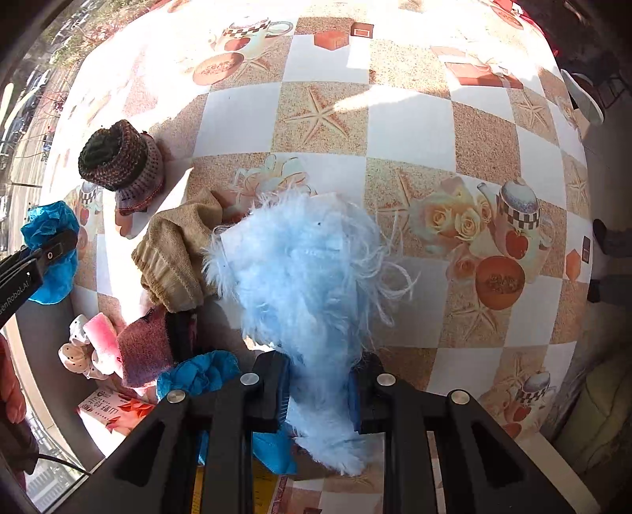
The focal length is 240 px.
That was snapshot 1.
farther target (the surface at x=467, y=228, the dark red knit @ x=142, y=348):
the surface at x=467, y=228
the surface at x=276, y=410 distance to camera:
7 centimetres
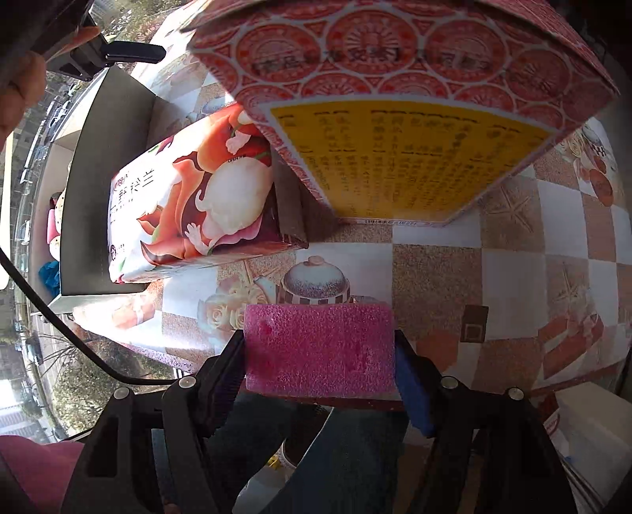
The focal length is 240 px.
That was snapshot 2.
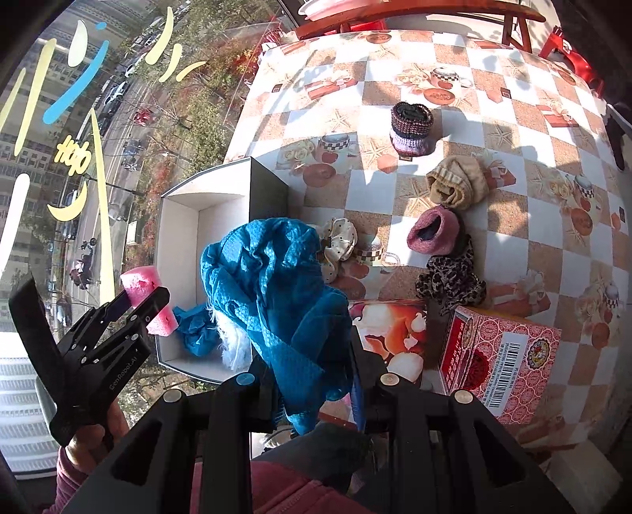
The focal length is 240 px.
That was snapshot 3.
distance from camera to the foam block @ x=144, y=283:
19 centimetres
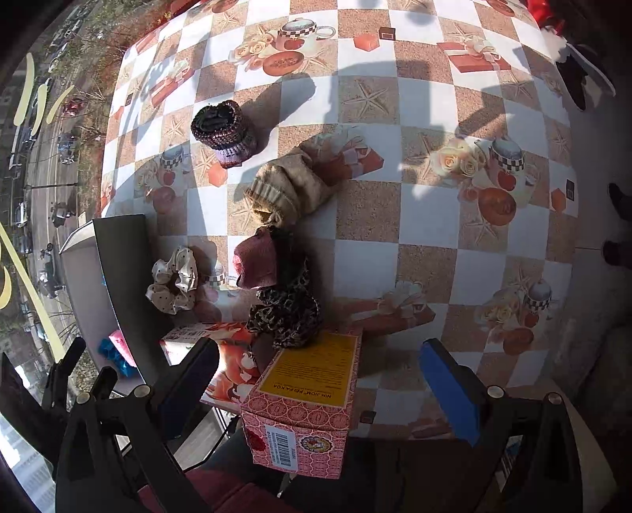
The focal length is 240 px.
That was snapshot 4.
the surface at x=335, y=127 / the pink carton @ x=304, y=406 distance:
26 centimetres
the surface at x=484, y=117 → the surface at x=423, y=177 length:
12 centimetres
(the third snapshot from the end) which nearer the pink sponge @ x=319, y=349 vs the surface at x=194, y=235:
the pink sponge @ x=319, y=349
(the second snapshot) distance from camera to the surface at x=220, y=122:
12 centimetres
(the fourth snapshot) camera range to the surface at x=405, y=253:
24 centimetres
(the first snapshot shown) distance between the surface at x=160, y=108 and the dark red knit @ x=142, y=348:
21 centimetres
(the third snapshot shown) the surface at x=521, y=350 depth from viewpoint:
12 centimetres
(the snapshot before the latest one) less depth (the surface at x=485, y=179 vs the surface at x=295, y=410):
the surface at x=295, y=410
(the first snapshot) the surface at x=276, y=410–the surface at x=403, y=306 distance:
11 centimetres
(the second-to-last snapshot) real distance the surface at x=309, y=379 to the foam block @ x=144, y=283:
19 centimetres
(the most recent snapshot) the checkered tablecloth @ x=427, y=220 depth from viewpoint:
23 centimetres
